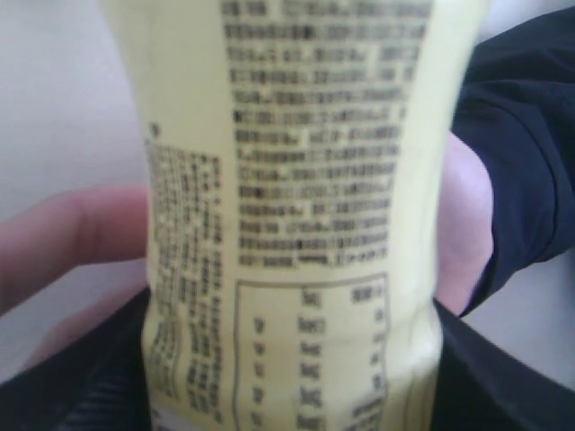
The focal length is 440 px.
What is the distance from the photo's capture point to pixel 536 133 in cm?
18.5

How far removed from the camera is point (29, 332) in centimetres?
19.6

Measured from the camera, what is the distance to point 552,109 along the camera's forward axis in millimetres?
194

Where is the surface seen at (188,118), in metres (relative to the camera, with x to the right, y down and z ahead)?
(-0.015, -0.012, 0.067)

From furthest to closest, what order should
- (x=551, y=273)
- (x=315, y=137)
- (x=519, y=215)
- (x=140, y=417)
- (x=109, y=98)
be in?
(x=551, y=273)
(x=109, y=98)
(x=519, y=215)
(x=140, y=417)
(x=315, y=137)

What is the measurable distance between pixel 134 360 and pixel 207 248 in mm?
31

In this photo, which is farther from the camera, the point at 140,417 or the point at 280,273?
the point at 140,417

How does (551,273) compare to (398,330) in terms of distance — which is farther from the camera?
(551,273)

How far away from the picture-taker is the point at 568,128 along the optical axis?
19.3cm

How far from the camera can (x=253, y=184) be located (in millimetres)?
67

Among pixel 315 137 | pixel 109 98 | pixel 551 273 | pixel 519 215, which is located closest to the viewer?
pixel 315 137

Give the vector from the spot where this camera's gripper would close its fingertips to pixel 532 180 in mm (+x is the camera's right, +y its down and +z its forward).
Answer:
(96, -38, 57)

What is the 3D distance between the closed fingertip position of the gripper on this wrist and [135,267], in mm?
120

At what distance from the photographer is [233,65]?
0.202 ft

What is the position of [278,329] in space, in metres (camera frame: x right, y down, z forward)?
(-0.001, 0.022, 0.072)

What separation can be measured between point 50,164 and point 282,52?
0.545 feet

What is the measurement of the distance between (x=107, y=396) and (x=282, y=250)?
38 millimetres

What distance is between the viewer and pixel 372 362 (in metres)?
0.08

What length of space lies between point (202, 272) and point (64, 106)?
0.15 m

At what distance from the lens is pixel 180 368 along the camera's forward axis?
79mm

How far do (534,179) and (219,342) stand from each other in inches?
6.02

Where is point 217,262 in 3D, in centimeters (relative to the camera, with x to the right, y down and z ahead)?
(-1.1, 1.1, 7.2)

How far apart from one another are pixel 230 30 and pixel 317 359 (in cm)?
5.3

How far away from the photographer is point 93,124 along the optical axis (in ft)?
0.65

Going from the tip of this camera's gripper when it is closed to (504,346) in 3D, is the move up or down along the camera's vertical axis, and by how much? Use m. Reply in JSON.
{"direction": "down", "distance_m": 0.094}

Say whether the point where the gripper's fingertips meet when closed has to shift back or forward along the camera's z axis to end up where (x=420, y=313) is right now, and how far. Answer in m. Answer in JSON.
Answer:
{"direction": "back", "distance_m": 0.035}

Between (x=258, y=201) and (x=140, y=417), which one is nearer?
(x=258, y=201)
